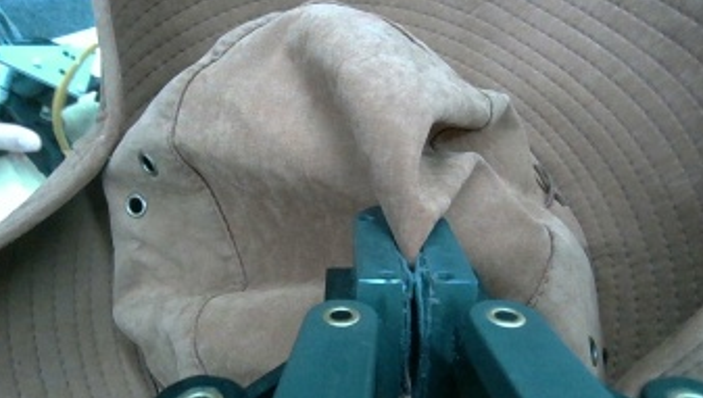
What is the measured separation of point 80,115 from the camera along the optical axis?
0.44 m

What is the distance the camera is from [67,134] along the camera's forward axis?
427mm

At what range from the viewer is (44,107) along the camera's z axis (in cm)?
41.9

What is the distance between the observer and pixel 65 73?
1.341 feet

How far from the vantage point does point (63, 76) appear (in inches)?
16.00

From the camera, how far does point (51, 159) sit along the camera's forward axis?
0.42 meters
